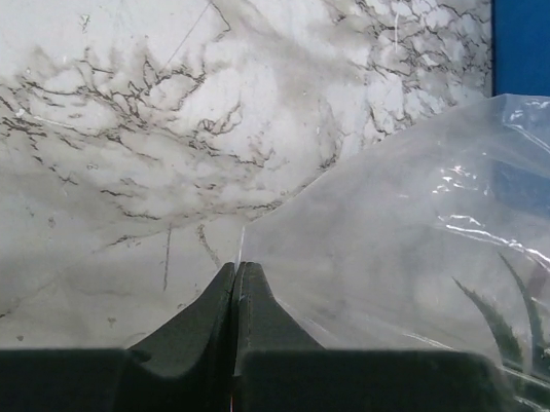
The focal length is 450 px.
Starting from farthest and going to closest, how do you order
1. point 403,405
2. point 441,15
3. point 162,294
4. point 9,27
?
point 441,15, point 162,294, point 9,27, point 403,405

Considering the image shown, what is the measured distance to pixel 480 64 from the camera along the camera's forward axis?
38.8cm

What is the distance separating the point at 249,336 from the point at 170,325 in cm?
1.8

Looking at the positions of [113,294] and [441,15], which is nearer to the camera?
[113,294]

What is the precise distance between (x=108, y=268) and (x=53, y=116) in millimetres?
65

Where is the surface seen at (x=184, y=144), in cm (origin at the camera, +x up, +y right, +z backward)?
(2.8, -4.2, -20.4)

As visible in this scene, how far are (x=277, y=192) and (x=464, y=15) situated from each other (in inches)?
9.24

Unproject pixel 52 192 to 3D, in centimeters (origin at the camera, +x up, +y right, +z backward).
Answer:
(0.5, -8.5, -16.7)

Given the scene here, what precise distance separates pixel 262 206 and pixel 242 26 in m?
0.09

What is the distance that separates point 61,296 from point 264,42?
153 millimetres

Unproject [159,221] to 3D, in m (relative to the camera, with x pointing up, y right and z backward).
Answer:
(-0.007, -0.052, -0.200)

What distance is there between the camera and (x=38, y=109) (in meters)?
0.16

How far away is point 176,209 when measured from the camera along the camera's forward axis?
0.673 ft

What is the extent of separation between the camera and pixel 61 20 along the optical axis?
16.2 cm

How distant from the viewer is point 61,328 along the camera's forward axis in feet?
0.57

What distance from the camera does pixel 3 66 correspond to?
15.1cm

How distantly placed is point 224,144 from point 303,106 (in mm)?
59

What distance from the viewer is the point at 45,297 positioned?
6.70 inches

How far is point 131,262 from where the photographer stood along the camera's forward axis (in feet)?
0.63

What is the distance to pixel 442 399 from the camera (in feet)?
0.10

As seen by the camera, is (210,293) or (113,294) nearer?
(210,293)

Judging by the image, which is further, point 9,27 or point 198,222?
point 198,222

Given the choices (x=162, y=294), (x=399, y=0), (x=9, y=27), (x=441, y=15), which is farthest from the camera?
(x=441, y=15)
